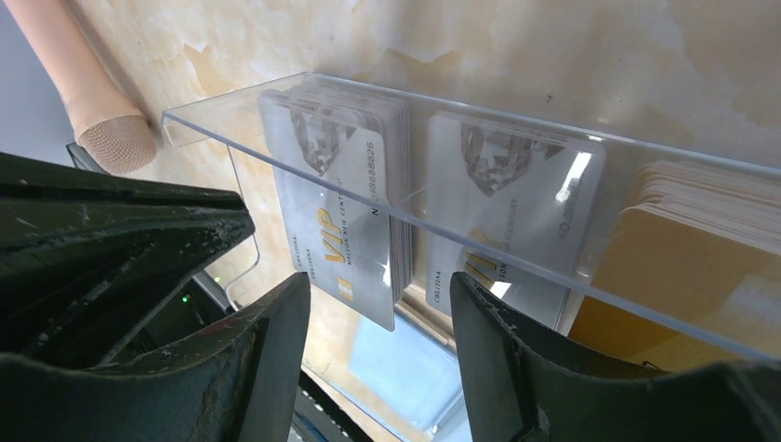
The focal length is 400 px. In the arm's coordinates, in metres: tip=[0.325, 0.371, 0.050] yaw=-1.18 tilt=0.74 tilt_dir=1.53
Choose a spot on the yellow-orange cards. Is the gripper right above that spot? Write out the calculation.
Yellow-orange cards: pixel (686, 249)
Where the gripper would land: (384, 274)
Gap right in the picture ≈ 0.080 m
Gap up in the picture ≈ 0.056 m
Picture right, in the arm's axes = (cos(yaw), sin(yaw)) = (cos(-1.18), sin(-1.18)) = (0.381, -0.925)
Picture up, in the arm's axes = (-sin(yaw), cos(yaw)) = (0.925, 0.381)
Move = gap right · picture right + gap up · picture up = 0.080 · (0.381, -0.925) + 0.056 · (0.925, 0.381) = (0.082, -0.053) m
New position = tip + move = (0.325, 0.371) + (0.082, -0.053) = (0.407, 0.318) m
Length of the move = √(0.082² + (-0.053)²) = 0.098 m
Lined up (within 0.02 m)? 0.098 ≥ 0.02, so no
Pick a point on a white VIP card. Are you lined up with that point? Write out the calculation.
White VIP card: pixel (337, 229)
Where the gripper would land: (384, 274)
Gap right in the picture ≈ -0.022 m
Gap up in the picture ≈ 0.011 m
Picture right, in the arm's axes = (cos(yaw), sin(yaw)) = (cos(-1.18), sin(-1.18)) = (0.381, -0.925)
Picture up, in the arm's axes = (-sin(yaw), cos(yaw)) = (0.925, 0.381)
Move = gap right · picture right + gap up · picture up = -0.022 · (0.381, -0.925) + 0.011 · (0.925, 0.381) = (0.002, 0.025) m
New position = tip + move = (0.325, 0.371) + (0.002, 0.025) = (0.327, 0.396) m
Length of the move = √(0.002² + 0.025²) = 0.025 m
Lined up (within 0.02 m)? 0.025 ≥ 0.02, so no
